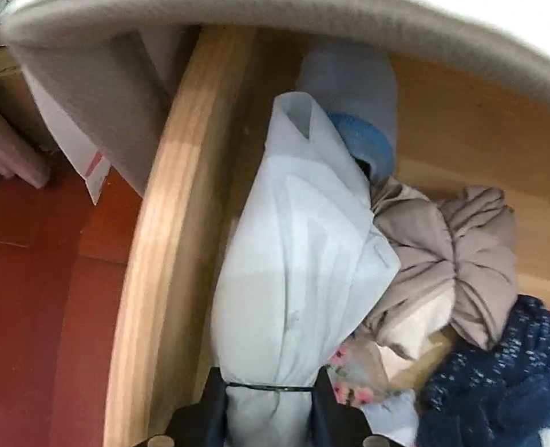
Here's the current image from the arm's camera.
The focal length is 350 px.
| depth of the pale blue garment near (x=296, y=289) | 10.7 centimetres. |
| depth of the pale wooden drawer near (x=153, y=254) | 10.3 centimetres. |
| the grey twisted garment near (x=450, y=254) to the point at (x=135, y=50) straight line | 13.9 centimetres. |
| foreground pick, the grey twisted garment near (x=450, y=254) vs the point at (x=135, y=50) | The point at (x=135, y=50). |
